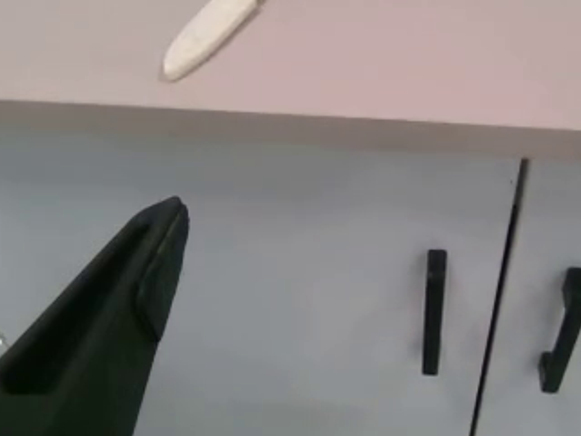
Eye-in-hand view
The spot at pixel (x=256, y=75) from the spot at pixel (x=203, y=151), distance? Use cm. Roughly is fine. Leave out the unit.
5
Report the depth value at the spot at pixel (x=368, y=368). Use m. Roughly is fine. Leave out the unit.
0.43
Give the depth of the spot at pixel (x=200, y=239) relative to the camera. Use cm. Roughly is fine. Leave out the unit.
39
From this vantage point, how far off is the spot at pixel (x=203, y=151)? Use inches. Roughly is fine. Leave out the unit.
13
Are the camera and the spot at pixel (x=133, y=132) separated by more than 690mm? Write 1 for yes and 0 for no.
0
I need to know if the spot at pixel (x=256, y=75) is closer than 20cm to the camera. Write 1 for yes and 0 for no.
0
